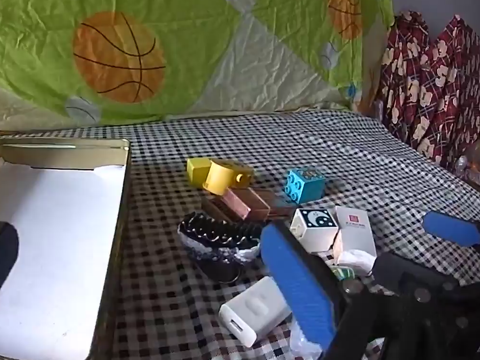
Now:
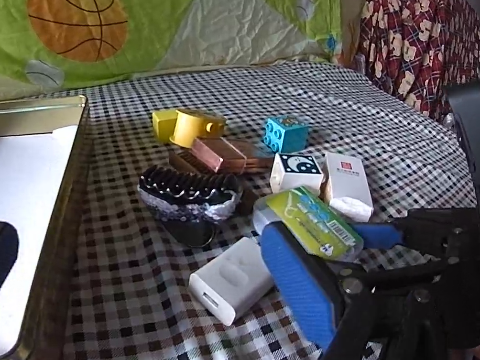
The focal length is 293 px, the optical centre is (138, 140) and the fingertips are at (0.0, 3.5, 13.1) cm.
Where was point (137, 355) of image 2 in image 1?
out of view
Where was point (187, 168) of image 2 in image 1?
[218, 214]
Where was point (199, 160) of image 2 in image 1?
[229, 208]
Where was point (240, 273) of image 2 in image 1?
[261, 305]
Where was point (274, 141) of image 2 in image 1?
[294, 191]
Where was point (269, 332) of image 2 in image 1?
[280, 354]
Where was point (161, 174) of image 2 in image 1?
[199, 221]
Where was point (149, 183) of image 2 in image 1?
[189, 228]
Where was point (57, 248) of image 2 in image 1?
[112, 279]
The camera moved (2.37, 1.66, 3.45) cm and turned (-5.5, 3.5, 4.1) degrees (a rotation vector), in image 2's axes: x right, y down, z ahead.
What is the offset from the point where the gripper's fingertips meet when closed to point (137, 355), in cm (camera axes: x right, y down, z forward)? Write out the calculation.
Same point in image 1: out of view, so can't triangulate
Depth by eye ≈ 12.6 cm
Right of the camera ≈ 0.0 cm
Down from the camera ≈ 11.5 cm
From the fingertips = (right, down, depth) − fingertips = (0.0, 11.5, 12.6) − (0.0, 3.5, 13.1) = (0.0, 8.0, -0.5) cm
Is that point where the fingertips would close? no
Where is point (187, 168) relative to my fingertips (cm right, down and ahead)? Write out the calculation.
Same point in image 1: (218, 214)
Lens distortion: too large to triangulate
Depth by eye ≈ 26.1 cm
Right of the camera = (x − centre x) × depth ÷ focal length = (187 − 138) × 26.1 ÷ 293 = 4.4 cm
Down from the camera = (y − centre y) × depth ÷ focal length = (168 − 140) × 26.1 ÷ 293 = 2.5 cm
From the fingertips = (right, down, depth) − fingertips = (4.4, 2.5, 26.1) − (0.0, 3.5, 13.1) = (4.4, -1.0, 13.0) cm
Is that point where the fingertips would close? no
